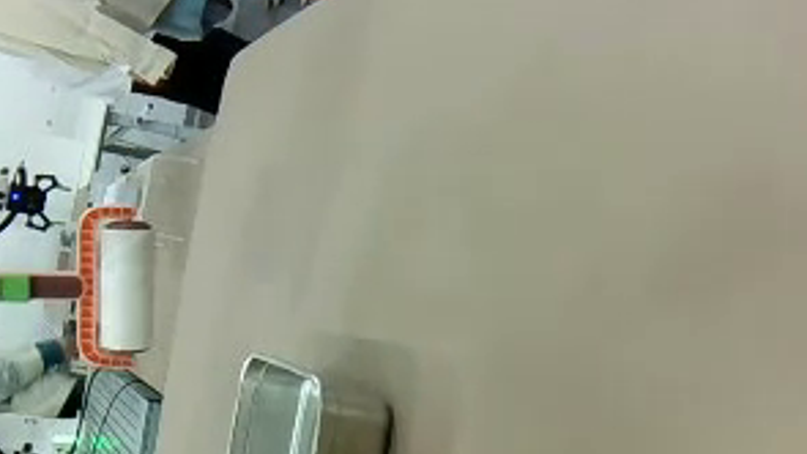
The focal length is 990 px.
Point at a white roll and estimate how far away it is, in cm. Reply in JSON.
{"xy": [127, 244], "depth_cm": 77.6}
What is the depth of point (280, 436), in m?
0.782
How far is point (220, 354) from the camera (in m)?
1.033
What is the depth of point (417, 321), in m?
0.644
